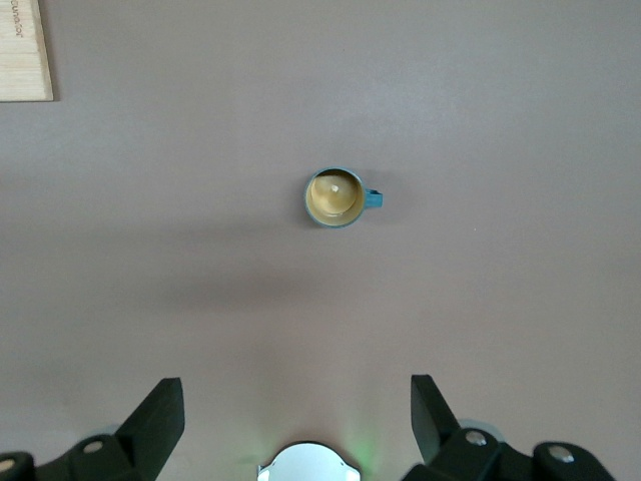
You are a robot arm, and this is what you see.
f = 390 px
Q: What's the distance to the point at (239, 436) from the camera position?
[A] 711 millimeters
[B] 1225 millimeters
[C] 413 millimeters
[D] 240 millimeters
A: A
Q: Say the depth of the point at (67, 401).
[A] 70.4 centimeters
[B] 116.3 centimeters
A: A
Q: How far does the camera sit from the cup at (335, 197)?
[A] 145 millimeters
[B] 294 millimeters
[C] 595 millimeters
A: C
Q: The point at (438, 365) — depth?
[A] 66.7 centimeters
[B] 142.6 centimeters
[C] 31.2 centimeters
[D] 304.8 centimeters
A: A
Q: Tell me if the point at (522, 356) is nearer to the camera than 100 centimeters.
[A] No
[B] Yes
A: B
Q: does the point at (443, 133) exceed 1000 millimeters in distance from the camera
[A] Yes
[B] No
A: B
